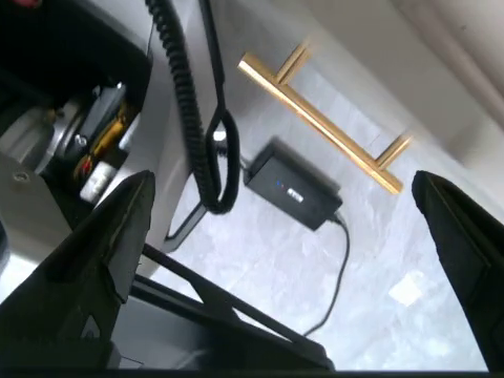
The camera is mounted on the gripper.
- width of the black adapter in scene (cm): 12.4
